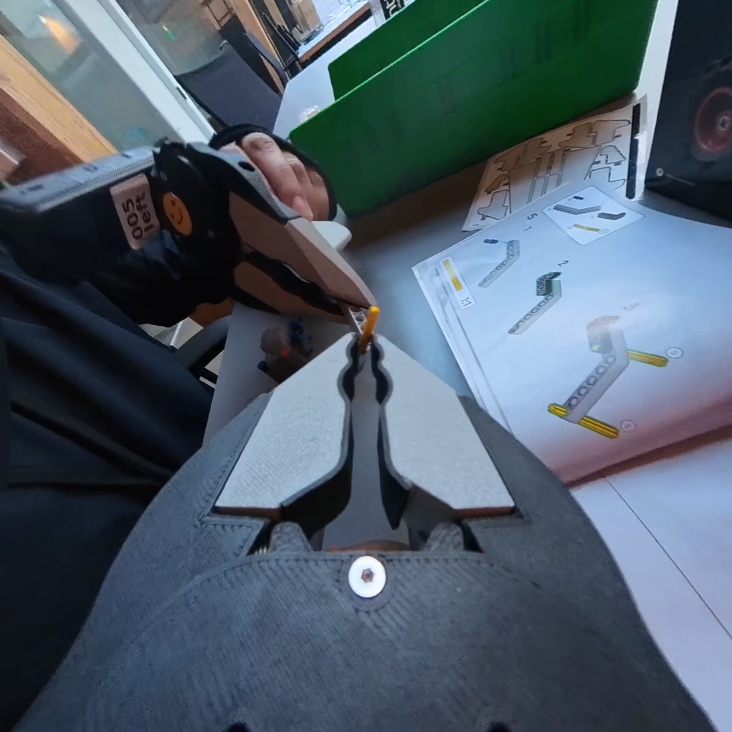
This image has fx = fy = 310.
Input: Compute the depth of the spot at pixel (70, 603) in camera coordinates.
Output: 20.6 cm
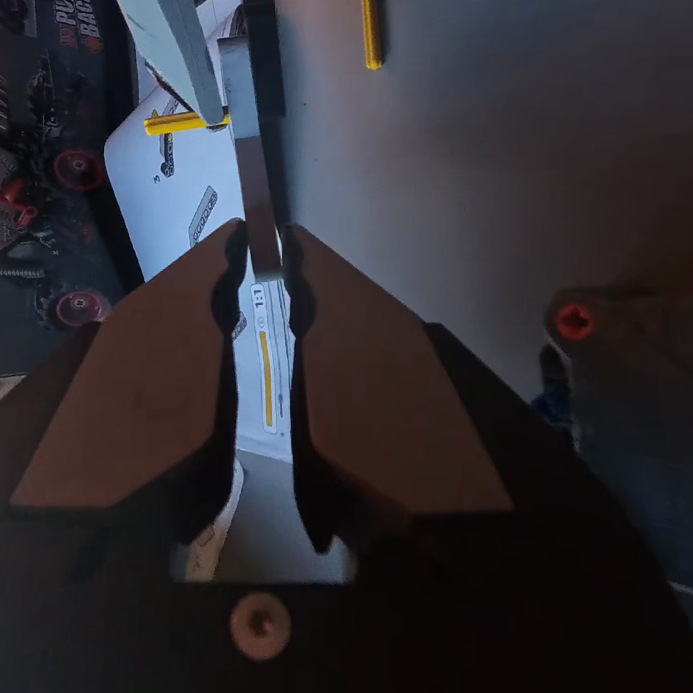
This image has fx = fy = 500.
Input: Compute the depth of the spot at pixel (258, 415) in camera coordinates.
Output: 22.4 cm
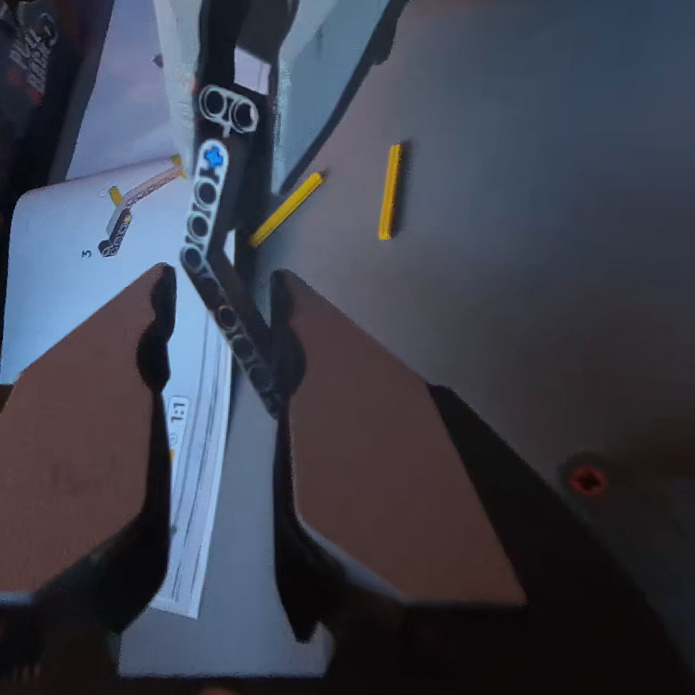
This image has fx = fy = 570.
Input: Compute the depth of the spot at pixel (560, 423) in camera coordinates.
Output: 17.3 cm
